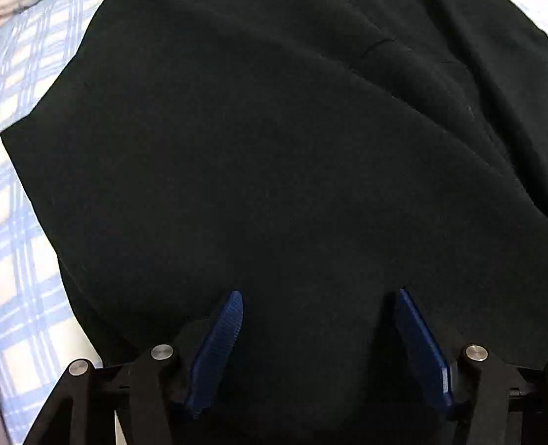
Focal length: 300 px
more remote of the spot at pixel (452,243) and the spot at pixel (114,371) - The spot at pixel (452,243)
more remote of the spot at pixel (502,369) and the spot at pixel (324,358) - The spot at pixel (324,358)
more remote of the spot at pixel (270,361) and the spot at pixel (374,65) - The spot at pixel (374,65)
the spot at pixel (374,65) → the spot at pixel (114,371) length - 0.202 m
